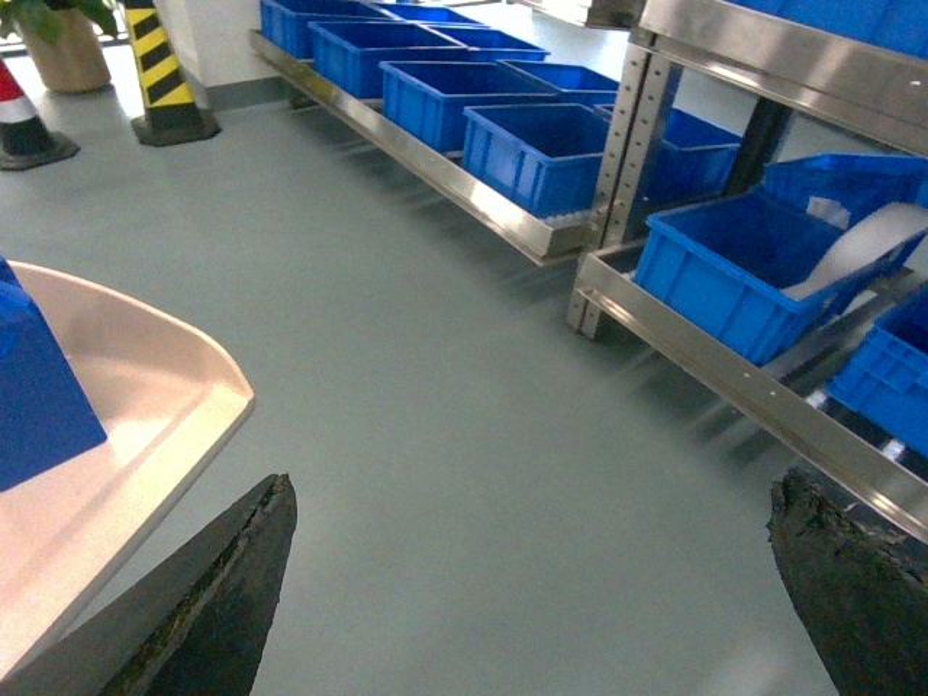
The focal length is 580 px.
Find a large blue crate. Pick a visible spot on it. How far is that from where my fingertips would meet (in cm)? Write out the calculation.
Where the fingertips would meet: at (524, 491), depth: about 10.1 cm
Large blue crate: at (350, 51), depth: about 180.1 cm
Forward = object depth - fingertip depth = 180.1 - 10.1 = 170.0 cm
Right of the fingertips: about -39.2 cm
Down from the fingertips: about -99.2 cm
Distance = sqrt(forward^2 + right^2 + down^2) = sqrt(170.0^2 + (-39.2)^2 + (-99.2)^2) = 200.7 cm
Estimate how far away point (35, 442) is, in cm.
22.6
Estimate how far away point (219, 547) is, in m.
0.079
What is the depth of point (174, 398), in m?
0.266
